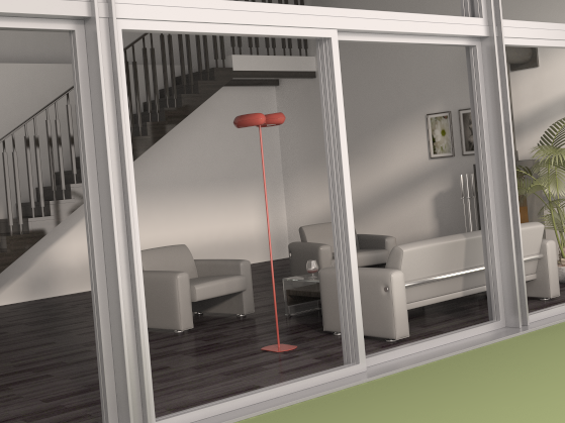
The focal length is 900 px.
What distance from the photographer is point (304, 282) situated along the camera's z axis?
27.9ft

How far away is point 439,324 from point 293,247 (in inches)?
118

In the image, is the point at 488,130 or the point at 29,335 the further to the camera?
the point at 29,335

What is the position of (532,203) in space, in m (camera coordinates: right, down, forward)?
(2.72, -0.09, 9.66)

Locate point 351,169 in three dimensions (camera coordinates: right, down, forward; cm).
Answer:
(98, -61, 1275)

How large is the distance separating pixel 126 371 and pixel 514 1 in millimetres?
7393

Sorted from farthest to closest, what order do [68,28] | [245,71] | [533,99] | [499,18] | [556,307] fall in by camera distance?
[245,71] > [533,99] > [556,307] > [499,18] > [68,28]

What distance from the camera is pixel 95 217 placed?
15.4 ft

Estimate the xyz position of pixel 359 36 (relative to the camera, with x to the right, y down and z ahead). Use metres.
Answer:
(0.51, -1.16, 5.90)

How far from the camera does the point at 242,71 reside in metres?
12.3

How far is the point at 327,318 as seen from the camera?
719cm

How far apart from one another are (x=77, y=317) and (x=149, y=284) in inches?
70.4

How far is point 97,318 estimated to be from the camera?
4.73 metres

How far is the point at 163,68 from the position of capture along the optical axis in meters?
11.6

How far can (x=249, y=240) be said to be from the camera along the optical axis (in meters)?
13.6

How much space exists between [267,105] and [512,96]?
450 cm

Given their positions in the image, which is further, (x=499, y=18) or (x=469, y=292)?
(x=469, y=292)

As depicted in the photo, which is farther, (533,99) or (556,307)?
(533,99)

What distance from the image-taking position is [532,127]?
405 inches

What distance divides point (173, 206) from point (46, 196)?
2.05m

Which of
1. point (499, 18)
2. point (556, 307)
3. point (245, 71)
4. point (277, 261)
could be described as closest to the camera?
point (499, 18)

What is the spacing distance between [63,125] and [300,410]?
763cm

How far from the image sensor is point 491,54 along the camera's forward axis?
663 centimetres
